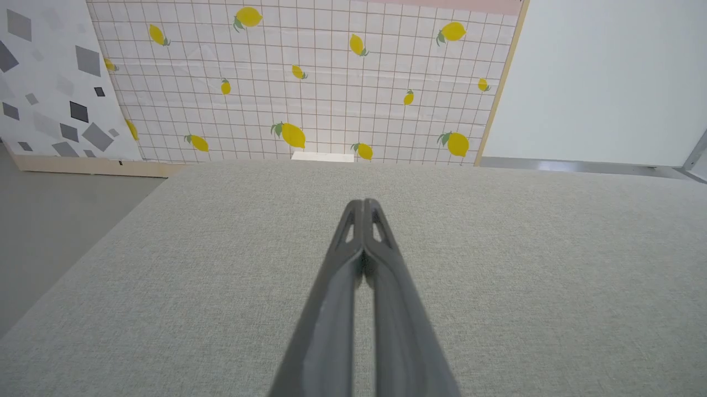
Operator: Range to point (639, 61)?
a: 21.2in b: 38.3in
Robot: b
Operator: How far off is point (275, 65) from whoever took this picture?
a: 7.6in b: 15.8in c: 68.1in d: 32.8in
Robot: d
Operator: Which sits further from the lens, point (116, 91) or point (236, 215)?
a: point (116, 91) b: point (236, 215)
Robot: a
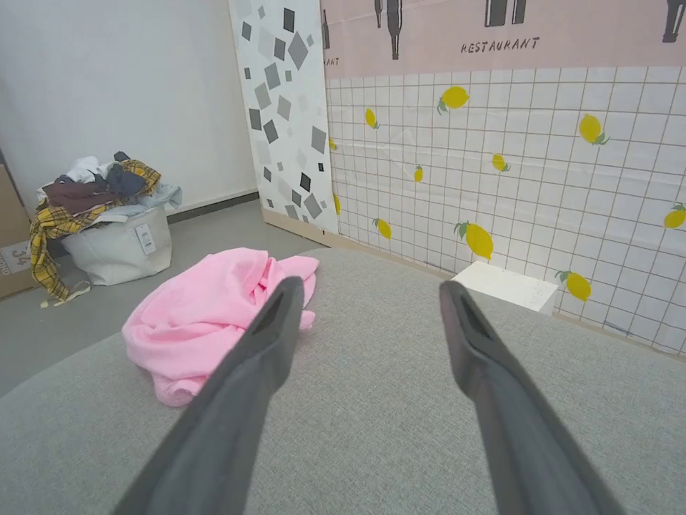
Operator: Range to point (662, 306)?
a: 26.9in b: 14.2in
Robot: a
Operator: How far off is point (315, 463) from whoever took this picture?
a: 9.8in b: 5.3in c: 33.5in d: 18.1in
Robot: a
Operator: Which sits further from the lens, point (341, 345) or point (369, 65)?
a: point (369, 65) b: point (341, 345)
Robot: a
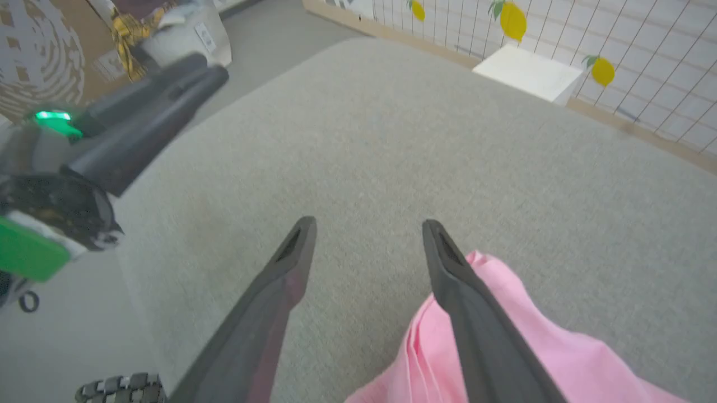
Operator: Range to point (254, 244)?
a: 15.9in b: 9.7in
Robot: b
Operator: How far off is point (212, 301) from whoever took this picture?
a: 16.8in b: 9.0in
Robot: b
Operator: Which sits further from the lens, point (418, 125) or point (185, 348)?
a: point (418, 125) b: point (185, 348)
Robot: a
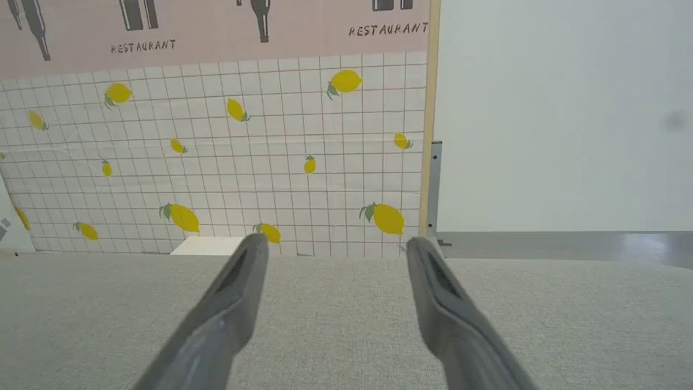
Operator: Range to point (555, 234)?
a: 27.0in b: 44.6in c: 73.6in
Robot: b
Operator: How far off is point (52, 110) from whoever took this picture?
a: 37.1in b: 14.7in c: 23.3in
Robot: a
